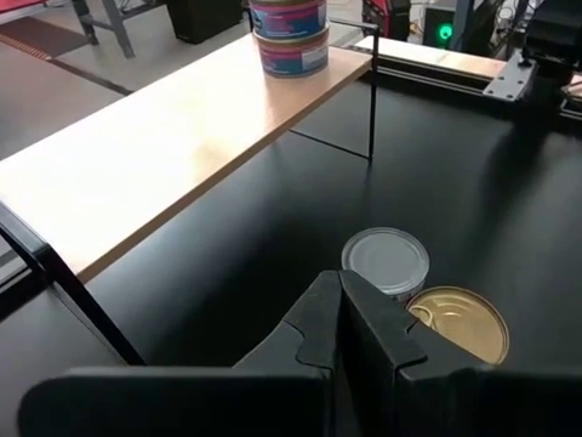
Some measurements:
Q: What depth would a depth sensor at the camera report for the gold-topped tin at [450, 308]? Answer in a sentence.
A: The depth is 351 millimetres.
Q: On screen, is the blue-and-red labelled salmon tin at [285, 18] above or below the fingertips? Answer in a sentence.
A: In the photo, the blue-and-red labelled salmon tin at [285, 18] is above the fingertips.
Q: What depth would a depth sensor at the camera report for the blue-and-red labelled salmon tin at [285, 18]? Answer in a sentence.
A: The depth is 397 millimetres.
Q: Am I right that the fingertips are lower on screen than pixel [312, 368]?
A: No.
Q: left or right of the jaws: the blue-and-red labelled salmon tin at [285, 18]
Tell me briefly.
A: Left, as far as I can tell.
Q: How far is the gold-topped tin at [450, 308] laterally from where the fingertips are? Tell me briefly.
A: About 119 millimetres to the right, I think.
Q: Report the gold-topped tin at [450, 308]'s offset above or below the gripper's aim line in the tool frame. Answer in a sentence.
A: For the arm to point straight at the gold-topped tin at [450, 308], its up/down shift in gripper coordinates is 138 millimetres down.
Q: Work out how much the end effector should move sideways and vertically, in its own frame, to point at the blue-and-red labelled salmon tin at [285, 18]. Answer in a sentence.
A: It's 32 millimetres to the left and 114 millimetres up in the gripper's frame.
